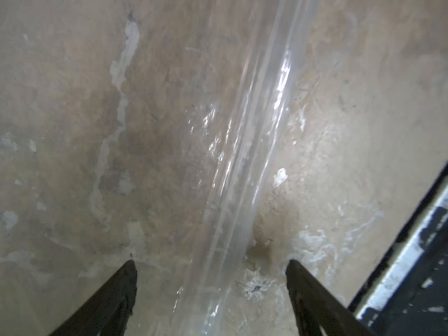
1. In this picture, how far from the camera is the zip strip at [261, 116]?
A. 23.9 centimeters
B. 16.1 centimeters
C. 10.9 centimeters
C
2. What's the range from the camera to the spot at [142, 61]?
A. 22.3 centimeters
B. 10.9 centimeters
B
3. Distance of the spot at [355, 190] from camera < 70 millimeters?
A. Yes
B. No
B
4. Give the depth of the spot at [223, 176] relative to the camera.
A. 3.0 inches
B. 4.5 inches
B
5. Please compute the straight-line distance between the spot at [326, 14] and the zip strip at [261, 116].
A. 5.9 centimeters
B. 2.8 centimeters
A
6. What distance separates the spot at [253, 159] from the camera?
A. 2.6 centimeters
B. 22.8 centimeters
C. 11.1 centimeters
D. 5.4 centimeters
C
